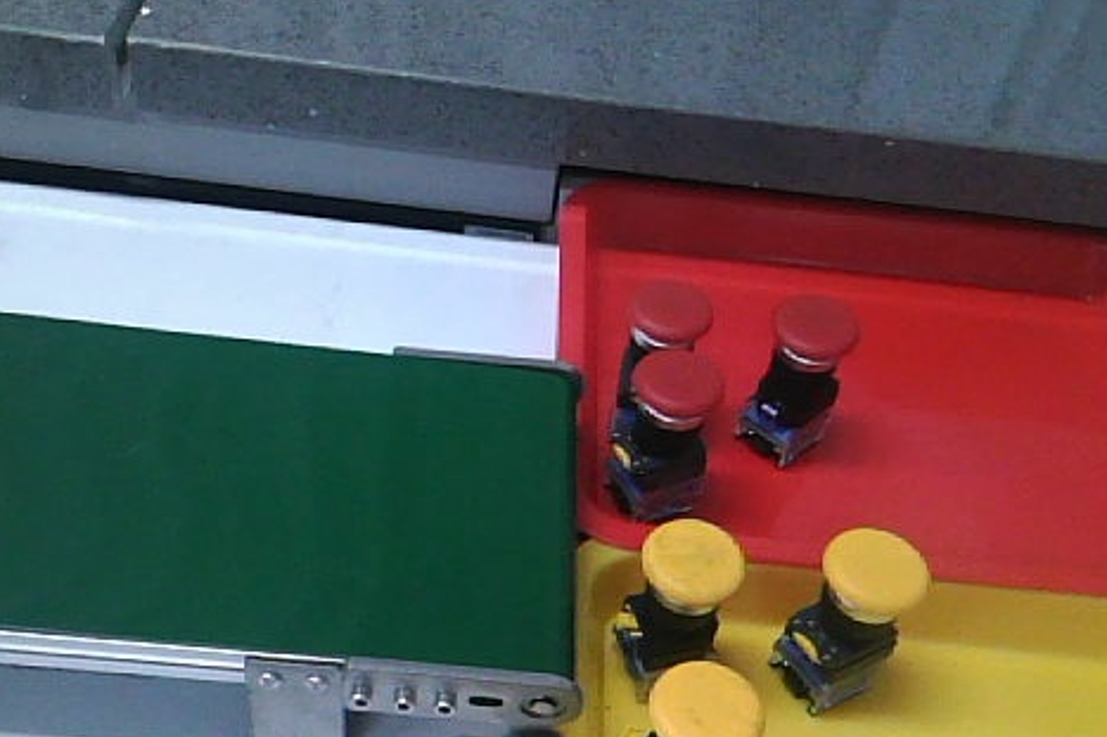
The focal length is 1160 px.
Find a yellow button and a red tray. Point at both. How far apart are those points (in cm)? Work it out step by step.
Yellow button: pixel (705, 707), depth ≈ 38.2 cm
Red tray: pixel (1037, 423), depth ≈ 59.1 cm
Difference in the image plane ≈ 23.0 cm
Depth difference = 59.1 - 38.2 = 20.9 cm
Straight-line distance = sqrt(difference in the image plane^2 + depth difference^2) = sqrt(23.0^2 + 20.9^2) = 31.1 cm
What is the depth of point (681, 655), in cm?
44.8
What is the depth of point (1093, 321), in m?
0.643
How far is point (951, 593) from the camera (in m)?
0.485
